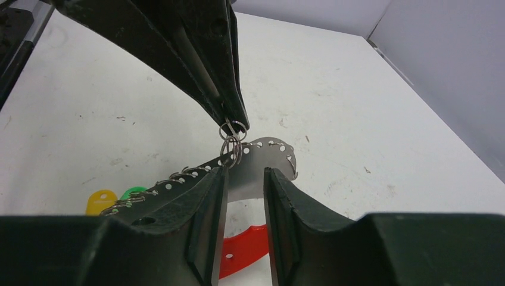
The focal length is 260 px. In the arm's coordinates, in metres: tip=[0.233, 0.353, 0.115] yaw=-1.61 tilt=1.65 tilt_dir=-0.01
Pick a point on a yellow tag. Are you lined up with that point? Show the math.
Yellow tag: pixel (102, 199)
Spot straight below the gripper: (209, 249)
Error right in the image ≈ -0.098 m
Error up in the image ≈ 0.030 m
Image right, in the arm's axes = (cos(yaw), sin(yaw)) = (cos(-1.61), sin(-1.61)) = (-0.039, -0.999)
Image up, in the arm's axes = (-sin(yaw), cos(yaw)) = (0.999, -0.039)
Move = error right × image right + error up × image up = -0.098 × (-0.039, -0.999) + 0.030 × (0.999, -0.039) = (0.034, 0.097) m
New position = tip + move = (0.233, 0.353) + (0.034, 0.097) = (0.267, 0.450) m
Distance to move = √(0.034² + 0.097²) = 0.103 m
Lined up (within 0.02 m)? 0.103 ≥ 0.02, so no
